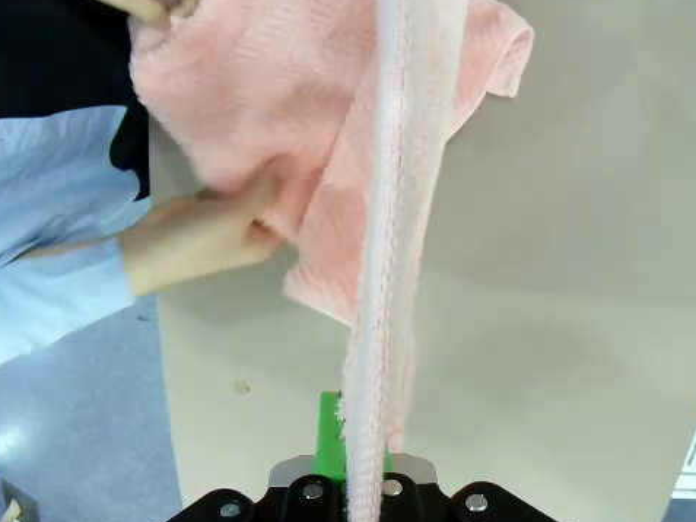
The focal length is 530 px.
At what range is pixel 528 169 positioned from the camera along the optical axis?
436 mm

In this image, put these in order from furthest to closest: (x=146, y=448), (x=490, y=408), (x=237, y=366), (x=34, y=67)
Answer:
(x=146, y=448) → (x=237, y=366) → (x=490, y=408) → (x=34, y=67)

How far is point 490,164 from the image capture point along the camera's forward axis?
0.443 metres

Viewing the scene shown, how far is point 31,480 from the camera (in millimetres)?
2109

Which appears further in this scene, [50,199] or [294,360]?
[294,360]

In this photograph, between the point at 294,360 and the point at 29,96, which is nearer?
the point at 29,96

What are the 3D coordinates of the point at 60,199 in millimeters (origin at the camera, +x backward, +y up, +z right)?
(-420, 57, -255)

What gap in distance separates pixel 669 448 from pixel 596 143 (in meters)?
0.325

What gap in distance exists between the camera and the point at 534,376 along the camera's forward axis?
479 millimetres

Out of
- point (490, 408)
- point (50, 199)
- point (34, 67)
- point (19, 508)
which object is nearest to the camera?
point (34, 67)

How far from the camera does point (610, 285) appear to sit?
44.0cm

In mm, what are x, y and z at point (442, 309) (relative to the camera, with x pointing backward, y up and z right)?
(-485, -45, 88)

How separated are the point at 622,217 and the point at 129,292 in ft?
1.392

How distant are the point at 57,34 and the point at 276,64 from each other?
0.656ft

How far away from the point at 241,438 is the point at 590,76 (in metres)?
0.522

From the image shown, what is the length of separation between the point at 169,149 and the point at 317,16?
0.670 ft

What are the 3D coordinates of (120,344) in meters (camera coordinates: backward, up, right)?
(-1.723, -0.288, -0.799)

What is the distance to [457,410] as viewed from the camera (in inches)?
19.95

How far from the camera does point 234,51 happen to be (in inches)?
17.70

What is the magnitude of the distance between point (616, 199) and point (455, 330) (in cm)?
19.2

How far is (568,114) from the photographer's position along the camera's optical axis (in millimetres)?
415

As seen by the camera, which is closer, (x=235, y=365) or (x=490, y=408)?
(x=490, y=408)

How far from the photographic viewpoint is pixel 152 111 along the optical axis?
19.01 inches
